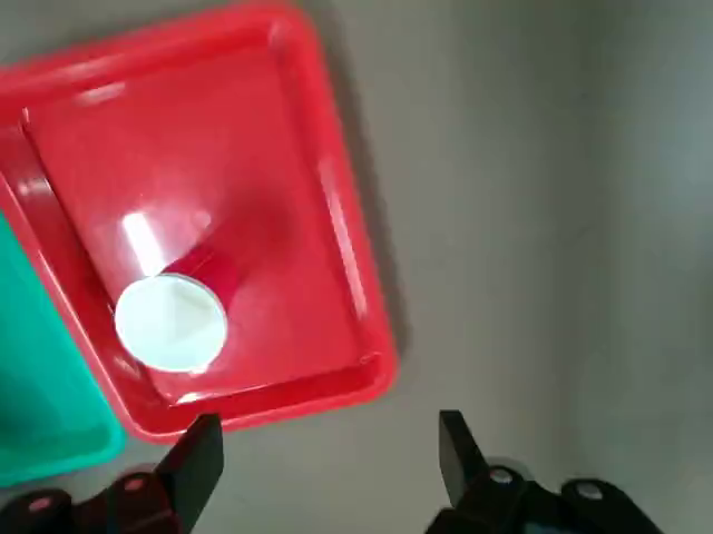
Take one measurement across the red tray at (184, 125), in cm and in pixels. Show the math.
Real size ≈ 34.0 cm
Edge pixels: (137, 33), (233, 427)
Apparent size = √((233 - 137)² + (427 - 33)²) = 406 px
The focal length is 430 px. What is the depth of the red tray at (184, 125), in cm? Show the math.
Depth = focal length × real size / apparent size = 430 × 34.0 / 406 = 36.0 cm
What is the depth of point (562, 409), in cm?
44.9
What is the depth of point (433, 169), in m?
0.359
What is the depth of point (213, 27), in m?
0.291
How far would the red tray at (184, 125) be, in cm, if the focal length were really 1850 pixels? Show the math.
Depth = focal length × real size / apparent size = 1850 × 34.0 / 406 = 154.9 cm
